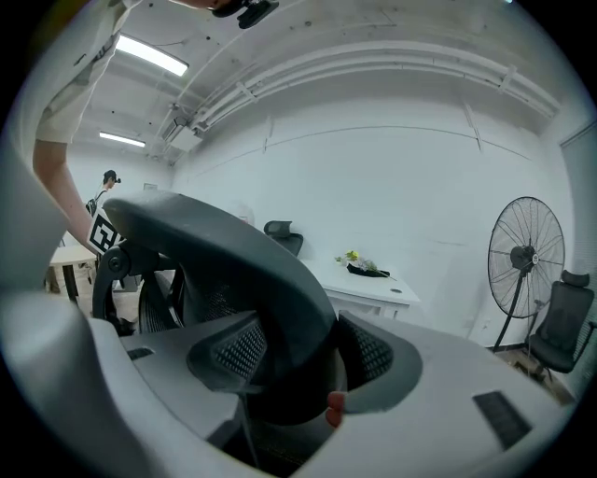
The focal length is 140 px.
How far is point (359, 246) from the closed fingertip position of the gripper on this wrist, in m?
1.311

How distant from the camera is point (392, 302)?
2.168 ft

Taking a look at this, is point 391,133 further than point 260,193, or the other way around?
point 260,193

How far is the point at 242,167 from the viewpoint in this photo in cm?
205.1

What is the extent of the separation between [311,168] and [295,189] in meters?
0.301

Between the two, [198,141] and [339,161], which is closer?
[339,161]

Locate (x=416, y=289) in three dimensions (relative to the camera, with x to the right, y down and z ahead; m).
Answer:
(1.073, 0.463, 1.038)

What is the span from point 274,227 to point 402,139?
167.8 centimetres

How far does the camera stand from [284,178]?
5.494ft

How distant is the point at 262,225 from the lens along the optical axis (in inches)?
71.47

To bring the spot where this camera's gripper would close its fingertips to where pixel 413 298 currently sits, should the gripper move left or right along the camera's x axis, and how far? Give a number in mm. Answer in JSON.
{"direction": "right", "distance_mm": 645}

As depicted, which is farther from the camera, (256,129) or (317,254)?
(256,129)

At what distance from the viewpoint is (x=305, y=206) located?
1.544m

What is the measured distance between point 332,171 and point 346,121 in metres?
0.689

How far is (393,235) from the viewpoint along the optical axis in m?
1.148

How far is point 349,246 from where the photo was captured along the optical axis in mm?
1327

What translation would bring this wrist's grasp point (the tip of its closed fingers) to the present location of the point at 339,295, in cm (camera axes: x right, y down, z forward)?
(24.3, 28.4, 69.5)

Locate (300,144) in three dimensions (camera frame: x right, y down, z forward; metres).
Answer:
(0.012, -1.209, 1.588)

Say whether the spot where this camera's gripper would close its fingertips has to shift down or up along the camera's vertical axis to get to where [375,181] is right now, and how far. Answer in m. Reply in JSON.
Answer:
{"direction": "up", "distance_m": 0.617}

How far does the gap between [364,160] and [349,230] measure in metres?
0.747

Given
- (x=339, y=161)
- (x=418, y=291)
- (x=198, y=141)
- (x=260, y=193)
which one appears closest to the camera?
(x=418, y=291)

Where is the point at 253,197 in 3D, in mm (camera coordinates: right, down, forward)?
(-662, -599, 1904)

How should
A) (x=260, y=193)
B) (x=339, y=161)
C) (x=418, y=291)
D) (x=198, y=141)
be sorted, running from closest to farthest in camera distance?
1. (x=418, y=291)
2. (x=339, y=161)
3. (x=260, y=193)
4. (x=198, y=141)

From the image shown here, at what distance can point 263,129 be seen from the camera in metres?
1.893

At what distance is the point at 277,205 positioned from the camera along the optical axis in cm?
171.4

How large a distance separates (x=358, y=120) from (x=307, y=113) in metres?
0.743

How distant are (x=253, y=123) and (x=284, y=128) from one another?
32.54 inches
